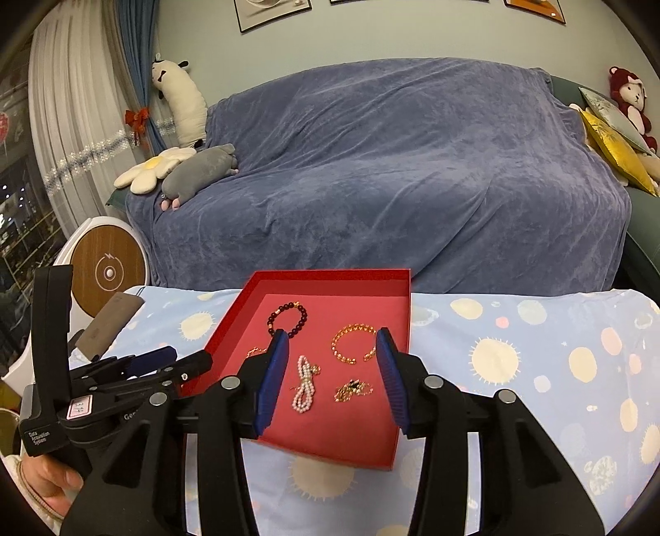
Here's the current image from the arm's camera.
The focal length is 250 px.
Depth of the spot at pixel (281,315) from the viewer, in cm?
37.3cm

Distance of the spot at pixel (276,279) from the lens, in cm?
39.0cm

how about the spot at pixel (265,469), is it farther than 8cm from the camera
Yes

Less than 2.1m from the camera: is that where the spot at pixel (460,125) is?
Yes

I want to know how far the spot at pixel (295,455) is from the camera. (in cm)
20.3cm

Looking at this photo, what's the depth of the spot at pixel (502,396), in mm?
64mm

